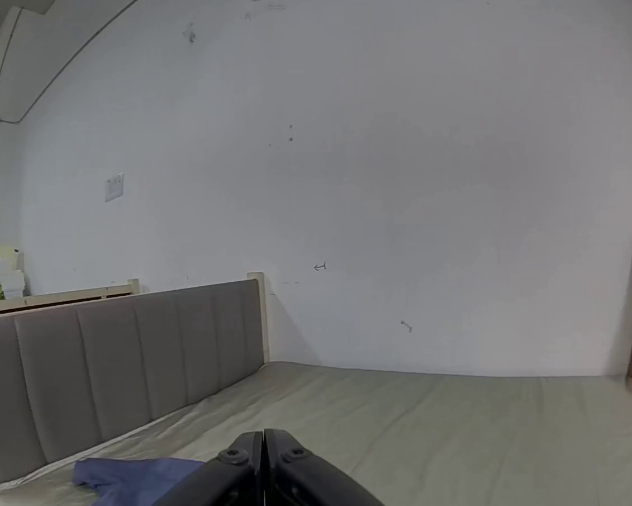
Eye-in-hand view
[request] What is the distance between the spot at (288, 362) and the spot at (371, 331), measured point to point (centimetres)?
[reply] Straight-line distance, the spot at (288, 362) to the spot at (371, 331): 38.4 centimeters.
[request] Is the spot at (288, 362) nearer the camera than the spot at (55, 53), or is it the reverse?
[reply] Between the spot at (55, 53) and the spot at (288, 362), the nearer to the camera turns out to be the spot at (288, 362).
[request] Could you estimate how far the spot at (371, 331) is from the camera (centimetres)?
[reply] The spot at (371, 331) is at a depth of 116.7 centimeters.
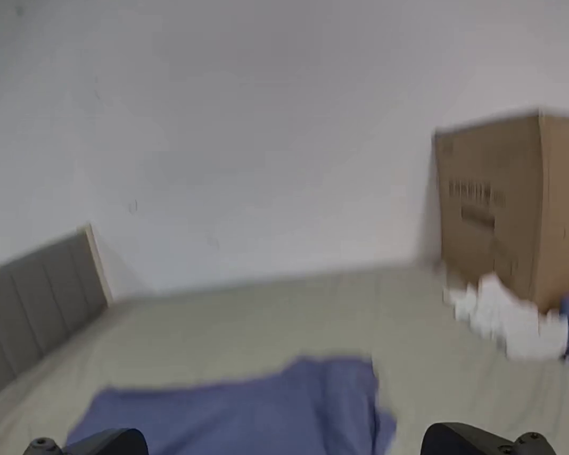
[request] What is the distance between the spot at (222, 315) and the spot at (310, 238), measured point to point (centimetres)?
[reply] Straight-line distance, the spot at (222, 315) to the spot at (310, 238): 46.9 centimeters.
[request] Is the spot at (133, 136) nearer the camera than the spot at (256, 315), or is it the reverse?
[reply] Between the spot at (256, 315) and the spot at (133, 136), the nearer to the camera turns out to be the spot at (256, 315).
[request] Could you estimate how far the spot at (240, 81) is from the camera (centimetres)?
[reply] The spot at (240, 81) is at a depth of 109.4 centimeters.
